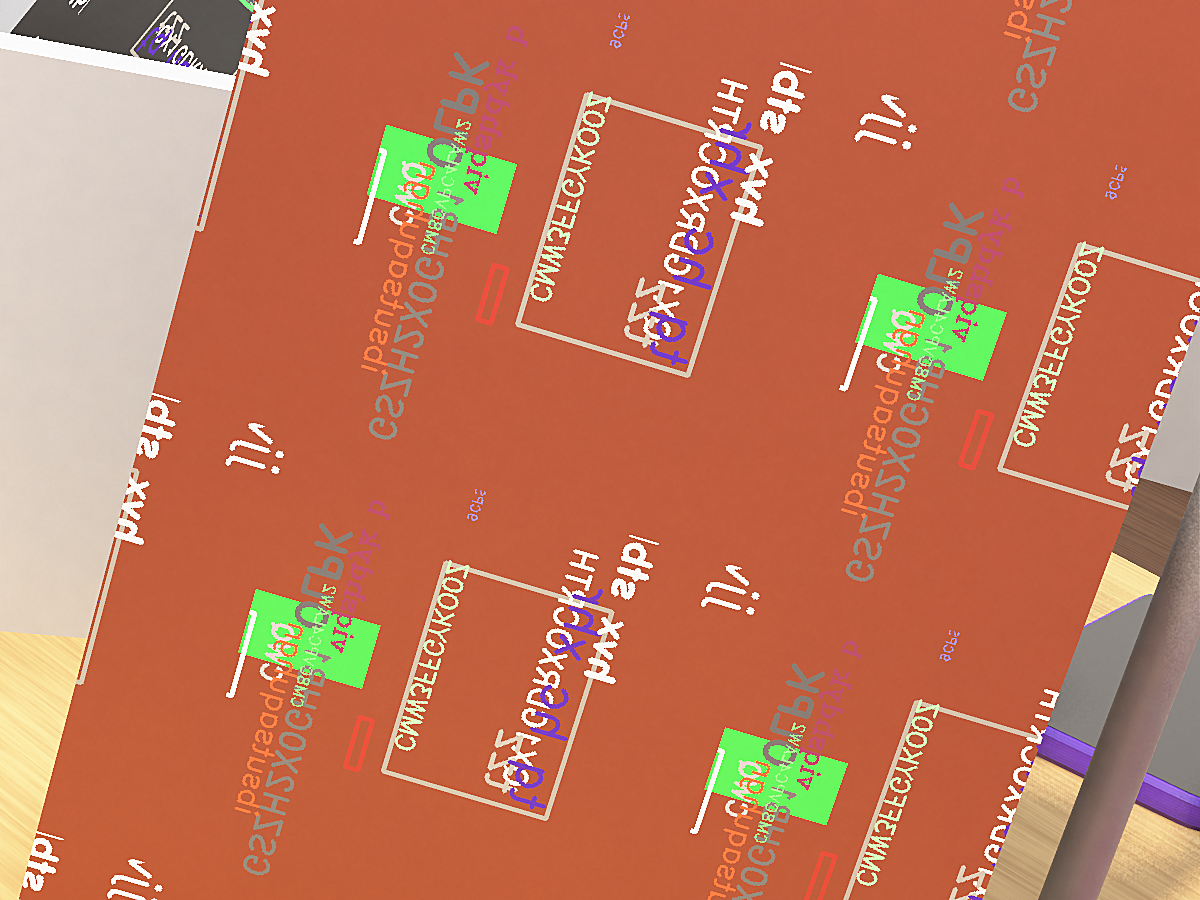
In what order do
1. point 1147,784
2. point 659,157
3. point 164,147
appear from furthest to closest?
point 1147,784 → point 164,147 → point 659,157

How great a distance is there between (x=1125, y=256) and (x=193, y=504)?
0.152m

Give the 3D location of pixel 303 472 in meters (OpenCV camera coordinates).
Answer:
(-0.047, 0.004, 0.471)

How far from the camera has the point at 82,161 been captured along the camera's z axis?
572mm

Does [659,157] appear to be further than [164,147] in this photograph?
No

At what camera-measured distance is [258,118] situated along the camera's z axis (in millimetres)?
454

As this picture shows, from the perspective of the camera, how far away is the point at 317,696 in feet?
1.580

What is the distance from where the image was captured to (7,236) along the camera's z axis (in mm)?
571

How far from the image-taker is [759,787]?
19.02 inches

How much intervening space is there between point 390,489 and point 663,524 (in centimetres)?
4.4

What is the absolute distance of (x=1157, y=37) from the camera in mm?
445

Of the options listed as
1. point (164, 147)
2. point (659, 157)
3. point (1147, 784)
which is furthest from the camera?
point (1147, 784)

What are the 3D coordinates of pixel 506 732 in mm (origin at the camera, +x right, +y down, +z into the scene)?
(-15, 46, 482)

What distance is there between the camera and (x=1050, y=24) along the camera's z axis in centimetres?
44.5

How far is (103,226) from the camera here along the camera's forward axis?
1.900 feet

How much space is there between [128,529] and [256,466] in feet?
0.078

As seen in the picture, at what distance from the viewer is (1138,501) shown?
353.5 cm

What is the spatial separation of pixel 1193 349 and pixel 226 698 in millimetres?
3213

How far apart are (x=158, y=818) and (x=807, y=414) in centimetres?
12.7

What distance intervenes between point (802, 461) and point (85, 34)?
1.042ft

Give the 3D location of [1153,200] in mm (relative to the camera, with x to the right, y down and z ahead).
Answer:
(85, -38, 452)
